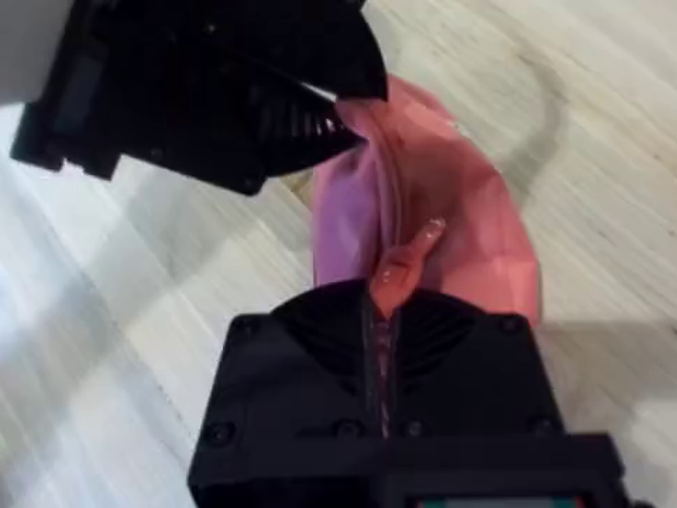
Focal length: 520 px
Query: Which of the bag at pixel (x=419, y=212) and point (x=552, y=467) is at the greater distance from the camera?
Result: the bag at pixel (x=419, y=212)
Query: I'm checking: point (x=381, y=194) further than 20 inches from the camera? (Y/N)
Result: N
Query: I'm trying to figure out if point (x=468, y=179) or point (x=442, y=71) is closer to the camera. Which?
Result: point (x=468, y=179)
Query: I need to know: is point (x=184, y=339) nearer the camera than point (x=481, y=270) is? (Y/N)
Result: N
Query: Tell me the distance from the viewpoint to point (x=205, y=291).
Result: 12.6 inches
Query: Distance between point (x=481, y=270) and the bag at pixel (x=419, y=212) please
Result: 1.5 inches
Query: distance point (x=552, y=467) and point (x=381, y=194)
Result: 5.0 inches
